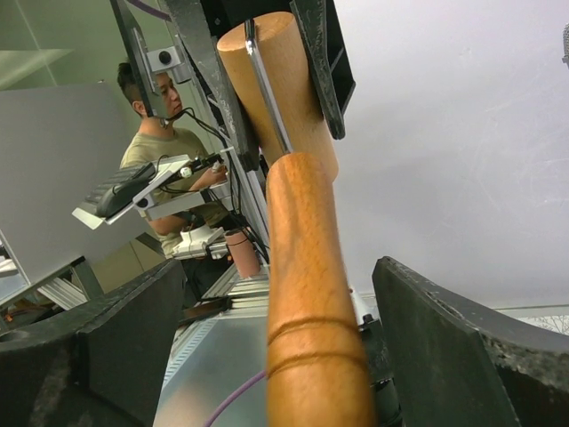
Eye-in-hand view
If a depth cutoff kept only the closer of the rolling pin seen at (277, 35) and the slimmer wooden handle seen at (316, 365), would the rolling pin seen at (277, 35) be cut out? yes
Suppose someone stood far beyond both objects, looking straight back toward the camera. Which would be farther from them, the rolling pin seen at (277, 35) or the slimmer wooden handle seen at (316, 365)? the slimmer wooden handle
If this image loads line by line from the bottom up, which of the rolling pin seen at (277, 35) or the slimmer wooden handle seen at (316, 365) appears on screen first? the slimmer wooden handle
